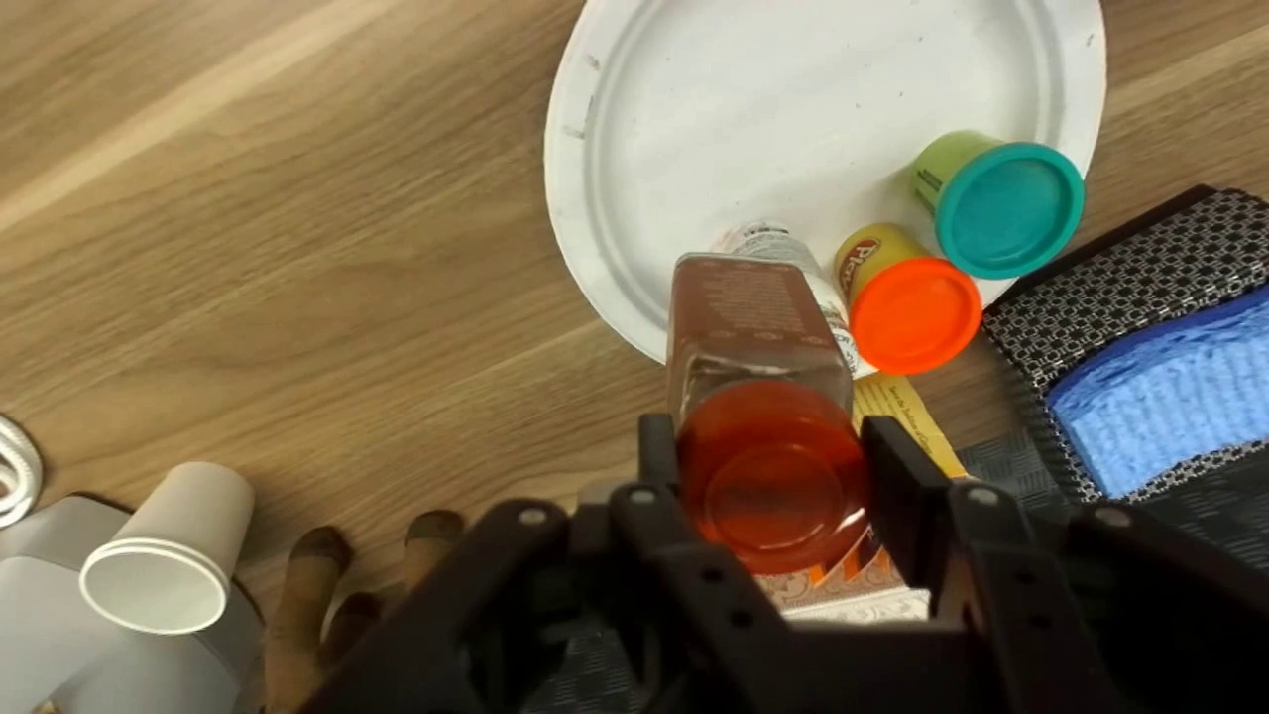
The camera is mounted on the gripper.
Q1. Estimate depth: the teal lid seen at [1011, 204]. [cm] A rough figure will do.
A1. ~27 cm

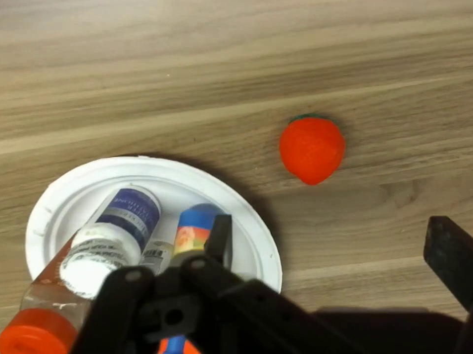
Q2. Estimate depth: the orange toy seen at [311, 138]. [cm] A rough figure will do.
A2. ~24 cm

